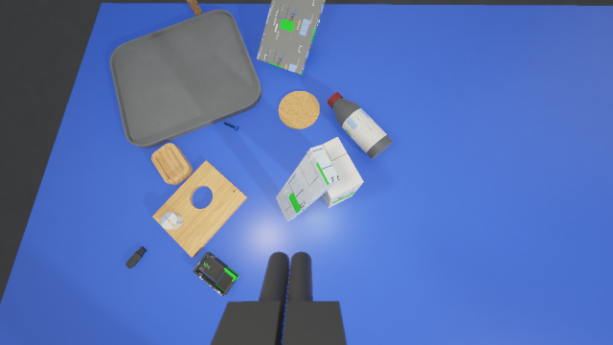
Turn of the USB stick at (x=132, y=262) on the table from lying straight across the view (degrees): 52
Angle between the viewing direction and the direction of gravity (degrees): 14
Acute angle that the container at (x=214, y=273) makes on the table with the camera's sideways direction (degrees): 34
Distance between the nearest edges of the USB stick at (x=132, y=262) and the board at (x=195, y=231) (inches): 2
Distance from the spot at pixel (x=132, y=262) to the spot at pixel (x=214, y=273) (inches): 6
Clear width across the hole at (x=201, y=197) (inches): 2
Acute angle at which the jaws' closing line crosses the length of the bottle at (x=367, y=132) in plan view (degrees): 52
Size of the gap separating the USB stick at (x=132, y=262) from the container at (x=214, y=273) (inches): 4
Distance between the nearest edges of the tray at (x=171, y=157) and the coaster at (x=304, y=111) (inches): 8
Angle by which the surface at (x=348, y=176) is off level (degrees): 0
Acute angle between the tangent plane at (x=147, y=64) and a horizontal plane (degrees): 0
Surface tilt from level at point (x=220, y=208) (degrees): 0
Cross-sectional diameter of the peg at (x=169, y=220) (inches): 1
